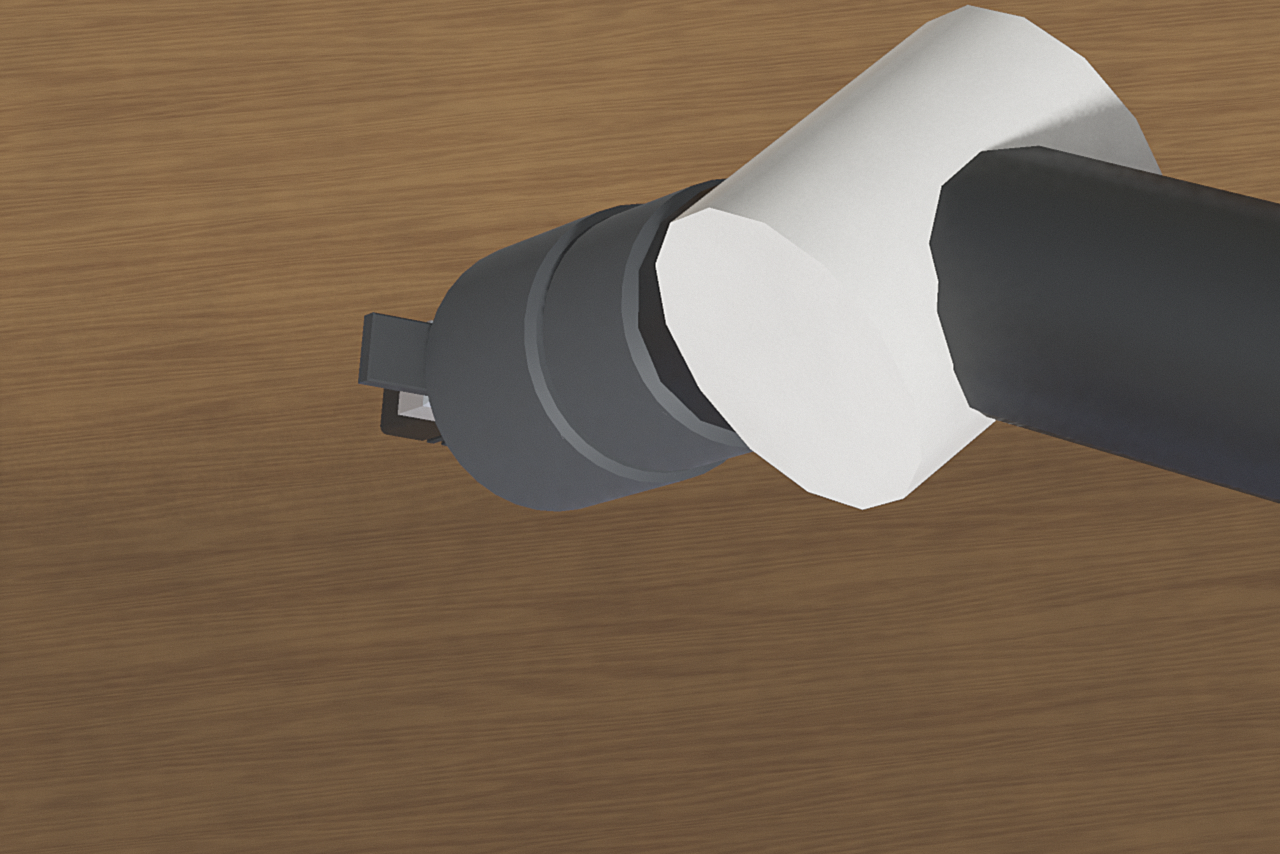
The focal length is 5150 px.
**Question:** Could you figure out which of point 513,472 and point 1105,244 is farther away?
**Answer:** point 513,472

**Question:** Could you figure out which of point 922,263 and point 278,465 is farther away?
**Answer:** point 278,465

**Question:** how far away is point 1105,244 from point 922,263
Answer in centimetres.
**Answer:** 4.2

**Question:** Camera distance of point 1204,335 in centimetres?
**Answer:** 94.5

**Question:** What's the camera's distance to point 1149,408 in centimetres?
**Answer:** 95.8

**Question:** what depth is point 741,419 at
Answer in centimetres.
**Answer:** 104.2

